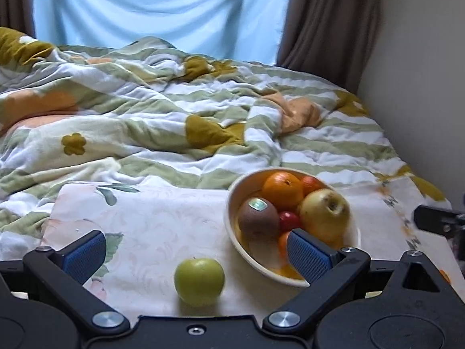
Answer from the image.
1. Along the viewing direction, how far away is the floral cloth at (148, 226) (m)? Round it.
about 0.38 m
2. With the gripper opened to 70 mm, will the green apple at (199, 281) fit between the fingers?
yes
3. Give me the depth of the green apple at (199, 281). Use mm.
about 282 mm
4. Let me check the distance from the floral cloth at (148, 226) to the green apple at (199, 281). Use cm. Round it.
about 12 cm
